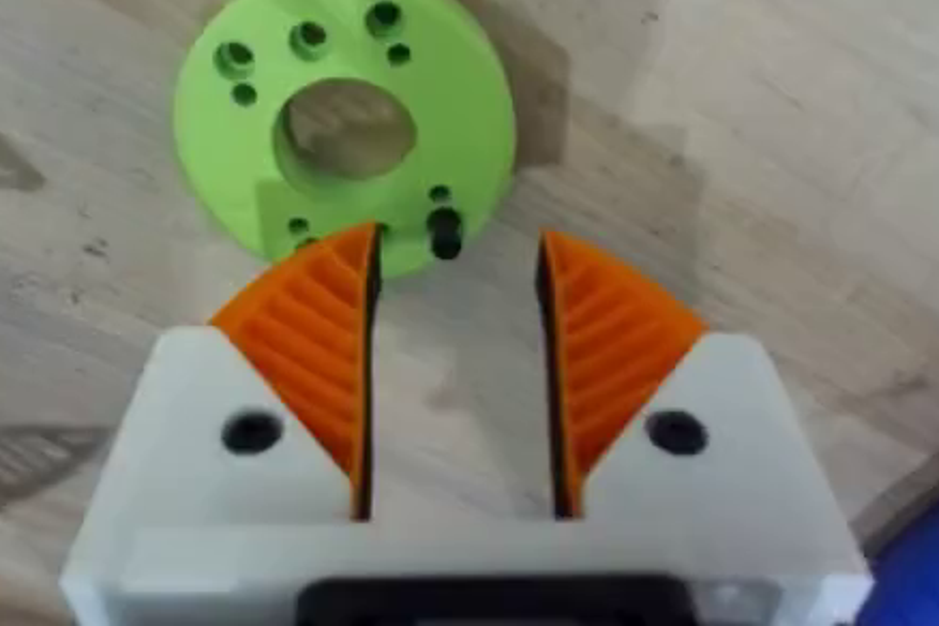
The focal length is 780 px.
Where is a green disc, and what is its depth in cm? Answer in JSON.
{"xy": [341, 18], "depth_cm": 18.5}
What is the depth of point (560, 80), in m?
0.21
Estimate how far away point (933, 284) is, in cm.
25.5
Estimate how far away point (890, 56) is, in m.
0.21
